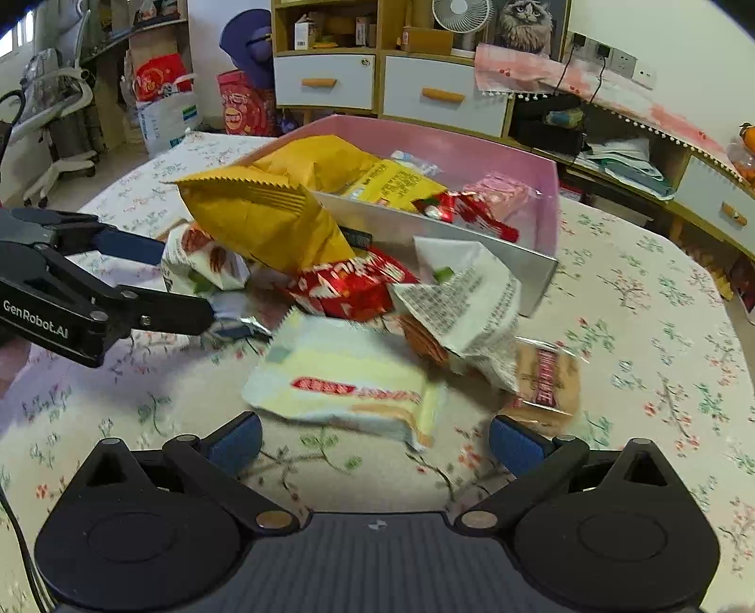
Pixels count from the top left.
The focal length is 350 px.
1. Relative to the red snack bag near (x=349, y=288), which way is the white packet near (x=470, y=311) in the photo: right or left?
Right
2. From this view, does the red snack bag near (x=349, y=288) appear wider than 0.02 meters? (Y/N)
Y
3. Which way must the red snack bag near (x=349, y=288) move to reach the pink box near (x=465, y=158), left or right?
Right
4. Judging by depth from the camera, is the pink box near (x=465, y=158) closer or farther than the red snack bag near (x=349, y=288)?
Farther
5. Thinking about the white packet near (x=470, y=311), would the pink box near (x=465, y=158) need to go farther away from the camera or closer to the camera to end up in the same spot?
Closer
